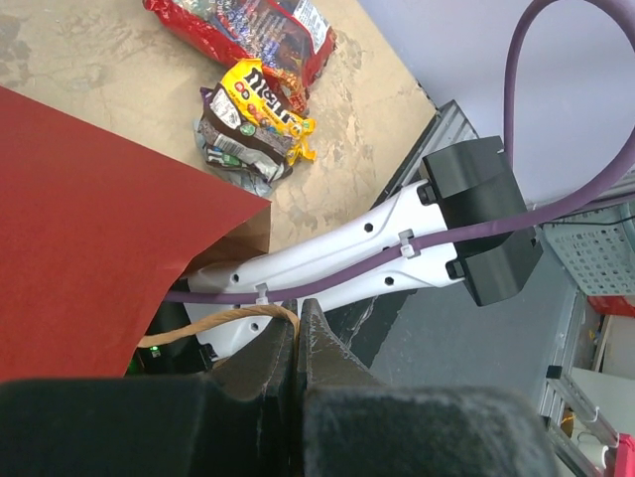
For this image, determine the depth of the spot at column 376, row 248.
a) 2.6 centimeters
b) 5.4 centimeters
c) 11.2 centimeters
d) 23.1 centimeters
d) 23.1 centimeters
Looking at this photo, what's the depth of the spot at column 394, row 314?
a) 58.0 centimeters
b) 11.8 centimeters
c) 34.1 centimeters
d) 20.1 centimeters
a) 58.0 centimeters
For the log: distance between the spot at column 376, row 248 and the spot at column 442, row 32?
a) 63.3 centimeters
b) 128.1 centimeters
a) 63.3 centimeters
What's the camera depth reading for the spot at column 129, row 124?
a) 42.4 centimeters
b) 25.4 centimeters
a) 42.4 centimeters
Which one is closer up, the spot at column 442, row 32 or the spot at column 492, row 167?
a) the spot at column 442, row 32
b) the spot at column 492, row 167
b) the spot at column 492, row 167
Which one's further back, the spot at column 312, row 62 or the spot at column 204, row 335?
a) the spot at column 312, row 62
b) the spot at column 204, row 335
a) the spot at column 312, row 62
